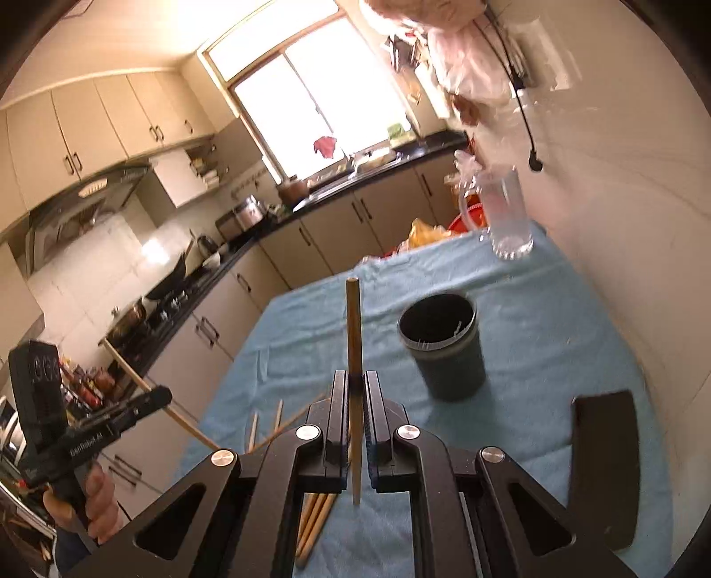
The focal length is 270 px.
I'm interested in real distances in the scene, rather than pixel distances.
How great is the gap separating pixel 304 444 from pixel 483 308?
0.361 m

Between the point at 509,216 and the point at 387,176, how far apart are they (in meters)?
1.104

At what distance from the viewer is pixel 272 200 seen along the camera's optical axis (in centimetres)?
207.4

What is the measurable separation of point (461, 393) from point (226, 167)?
94.11 inches

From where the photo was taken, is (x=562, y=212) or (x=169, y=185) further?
(x=169, y=185)

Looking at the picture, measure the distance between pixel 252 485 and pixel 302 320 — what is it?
536 mm

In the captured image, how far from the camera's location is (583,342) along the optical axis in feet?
0.770

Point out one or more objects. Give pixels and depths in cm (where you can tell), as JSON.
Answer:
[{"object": "flat black slab", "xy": [604, 463]}, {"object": "glass mug", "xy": [504, 217]}, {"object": "dark round holder", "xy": [445, 345], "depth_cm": 23.1}]

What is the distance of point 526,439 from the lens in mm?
202

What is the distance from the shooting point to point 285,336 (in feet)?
1.878

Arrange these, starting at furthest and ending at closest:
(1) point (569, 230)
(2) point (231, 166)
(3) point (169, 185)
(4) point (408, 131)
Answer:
1. (2) point (231, 166)
2. (4) point (408, 131)
3. (3) point (169, 185)
4. (1) point (569, 230)

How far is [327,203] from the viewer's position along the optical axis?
1.497 m

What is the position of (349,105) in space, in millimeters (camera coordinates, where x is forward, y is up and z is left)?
(1589, 1472, 6)

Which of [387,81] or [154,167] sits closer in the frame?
[154,167]

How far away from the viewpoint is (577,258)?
0.474 m

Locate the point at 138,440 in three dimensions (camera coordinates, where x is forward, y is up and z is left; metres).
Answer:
(0.711, -0.506, 0.808)

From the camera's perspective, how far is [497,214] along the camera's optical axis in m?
0.392

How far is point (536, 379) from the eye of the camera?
9.59 inches
